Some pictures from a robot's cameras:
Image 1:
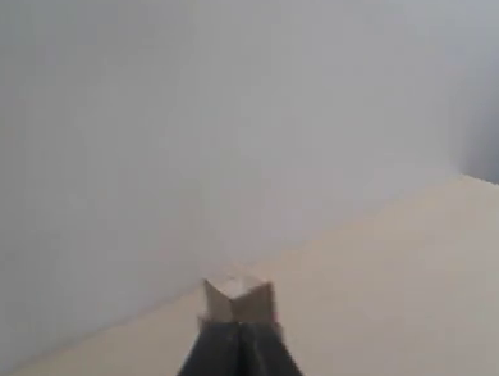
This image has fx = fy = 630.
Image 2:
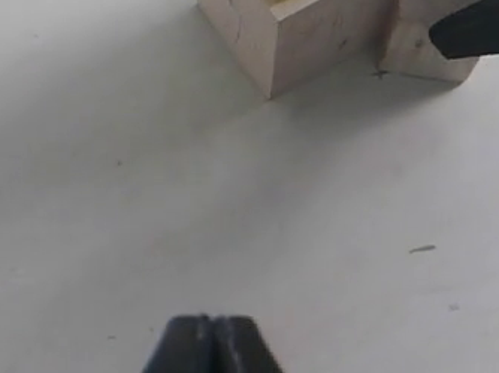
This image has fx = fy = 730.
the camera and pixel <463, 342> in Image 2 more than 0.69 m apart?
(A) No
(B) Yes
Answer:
(A) No
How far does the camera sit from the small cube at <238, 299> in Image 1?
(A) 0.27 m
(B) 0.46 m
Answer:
(B) 0.46 m
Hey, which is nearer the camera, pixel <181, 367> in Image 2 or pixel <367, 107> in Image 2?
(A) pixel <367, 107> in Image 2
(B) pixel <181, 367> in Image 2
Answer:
(B) pixel <181, 367> in Image 2
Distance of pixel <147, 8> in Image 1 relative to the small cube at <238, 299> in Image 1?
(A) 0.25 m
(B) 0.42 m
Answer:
(B) 0.42 m
